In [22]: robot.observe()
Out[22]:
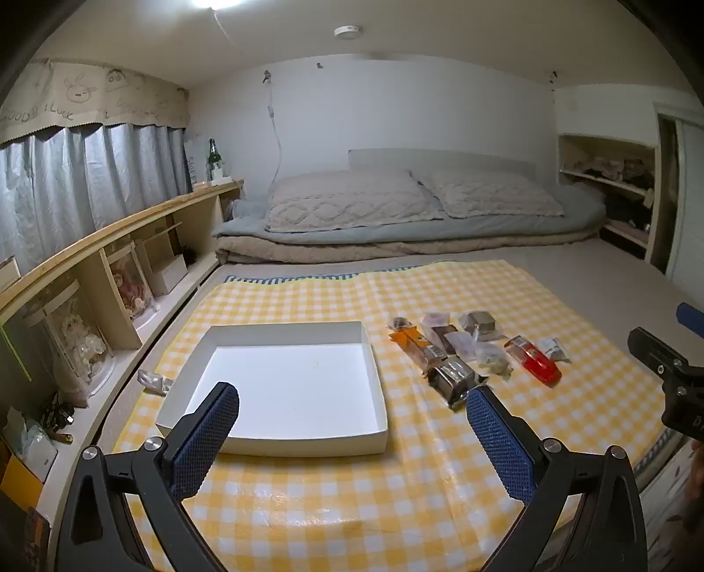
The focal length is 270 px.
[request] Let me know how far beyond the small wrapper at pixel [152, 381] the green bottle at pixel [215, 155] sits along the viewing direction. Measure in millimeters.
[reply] 858 mm.
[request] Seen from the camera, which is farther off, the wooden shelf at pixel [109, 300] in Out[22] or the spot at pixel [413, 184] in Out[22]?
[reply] The spot at pixel [413, 184] in Out[22].
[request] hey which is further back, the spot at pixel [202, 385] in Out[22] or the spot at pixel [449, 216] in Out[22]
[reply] The spot at pixel [449, 216] in Out[22].
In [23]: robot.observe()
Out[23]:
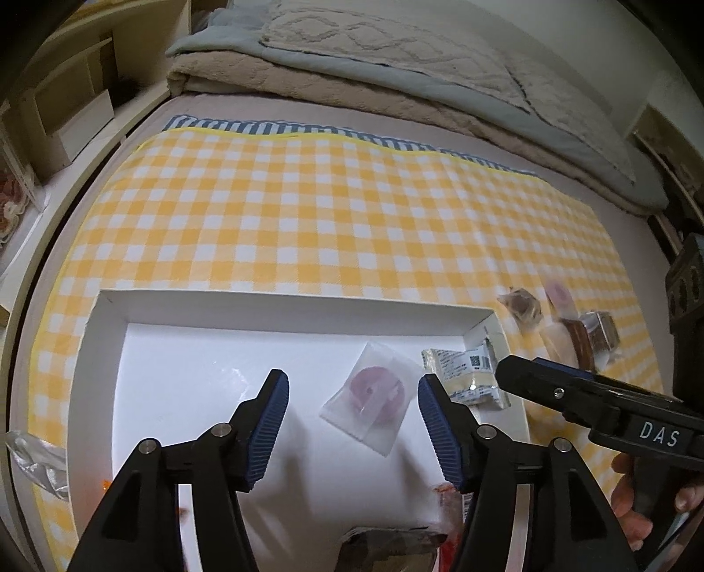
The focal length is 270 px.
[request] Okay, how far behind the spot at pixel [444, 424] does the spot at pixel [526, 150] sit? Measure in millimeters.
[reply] 529 mm.
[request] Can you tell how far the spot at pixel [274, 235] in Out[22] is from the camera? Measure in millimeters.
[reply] 1088 mm.
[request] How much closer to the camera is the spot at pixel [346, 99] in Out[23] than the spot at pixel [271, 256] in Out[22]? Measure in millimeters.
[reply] 590 mm.
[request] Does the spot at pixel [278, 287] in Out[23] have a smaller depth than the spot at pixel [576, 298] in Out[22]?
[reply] Yes.
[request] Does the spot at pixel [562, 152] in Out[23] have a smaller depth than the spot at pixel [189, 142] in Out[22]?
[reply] Yes.
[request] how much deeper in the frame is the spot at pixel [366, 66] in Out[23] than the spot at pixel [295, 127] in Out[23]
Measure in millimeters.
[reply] 83 mm.
